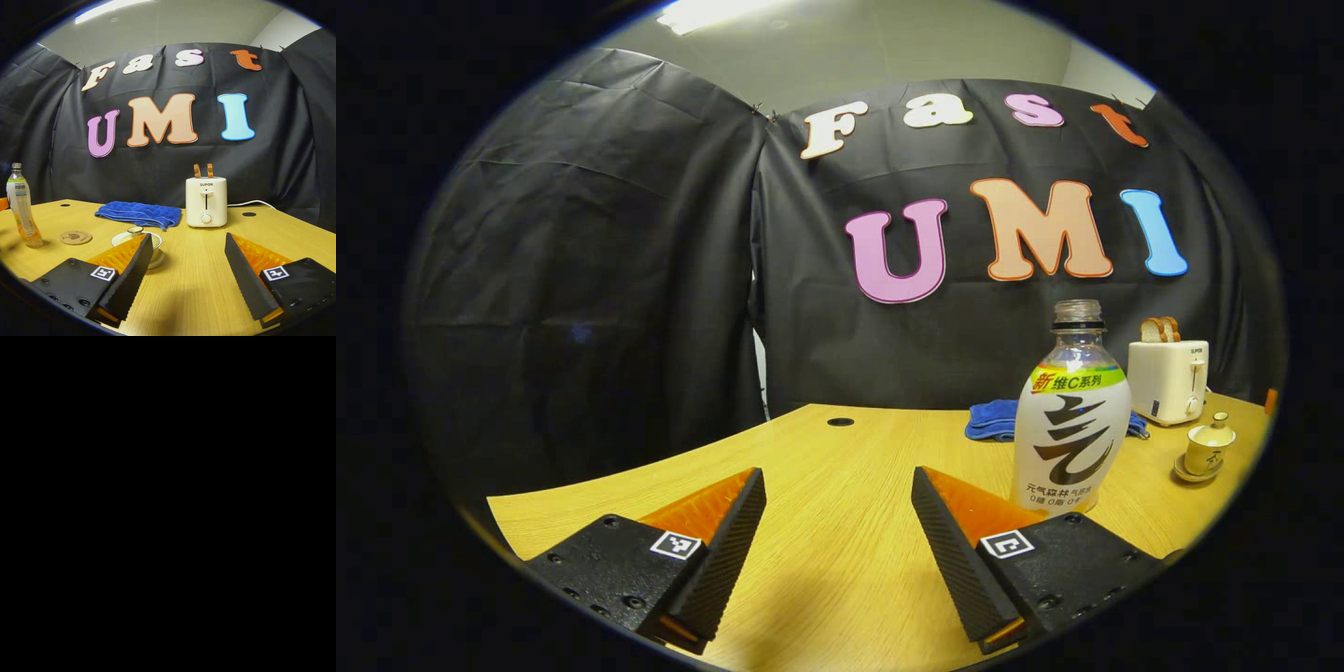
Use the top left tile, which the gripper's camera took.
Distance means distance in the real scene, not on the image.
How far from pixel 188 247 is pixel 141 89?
92.5 centimetres

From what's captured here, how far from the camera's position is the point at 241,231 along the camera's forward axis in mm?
347

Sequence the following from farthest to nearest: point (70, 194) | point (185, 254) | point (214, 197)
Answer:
point (70, 194)
point (214, 197)
point (185, 254)

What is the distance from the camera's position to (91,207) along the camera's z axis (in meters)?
0.676

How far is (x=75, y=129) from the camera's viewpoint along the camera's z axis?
36.41 inches

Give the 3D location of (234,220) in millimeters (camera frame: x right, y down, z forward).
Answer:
(229, 212, 454)

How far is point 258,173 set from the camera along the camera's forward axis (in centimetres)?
60.4

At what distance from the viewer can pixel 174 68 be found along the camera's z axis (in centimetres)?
75.9

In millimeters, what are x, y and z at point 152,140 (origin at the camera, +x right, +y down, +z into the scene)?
(-82, -165, 767)

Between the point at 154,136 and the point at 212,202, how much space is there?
50.3 cm

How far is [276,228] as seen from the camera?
0.314 meters

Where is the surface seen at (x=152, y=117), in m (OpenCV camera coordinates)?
(-0.091, -0.310, 0.755)

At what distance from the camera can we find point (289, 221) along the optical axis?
1.102 feet

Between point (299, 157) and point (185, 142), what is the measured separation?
59.8cm

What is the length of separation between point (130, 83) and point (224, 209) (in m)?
0.979

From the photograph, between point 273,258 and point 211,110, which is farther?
point 211,110

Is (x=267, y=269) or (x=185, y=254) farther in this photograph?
(x=185, y=254)

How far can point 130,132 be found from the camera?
2.636 feet

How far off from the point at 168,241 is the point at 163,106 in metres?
0.720

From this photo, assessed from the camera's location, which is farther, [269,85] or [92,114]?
[92,114]

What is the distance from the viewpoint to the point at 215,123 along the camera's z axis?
0.694 meters

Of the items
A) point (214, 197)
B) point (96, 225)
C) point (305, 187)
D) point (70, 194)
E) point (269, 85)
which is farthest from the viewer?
point (70, 194)

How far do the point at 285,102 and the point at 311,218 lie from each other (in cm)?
72.5
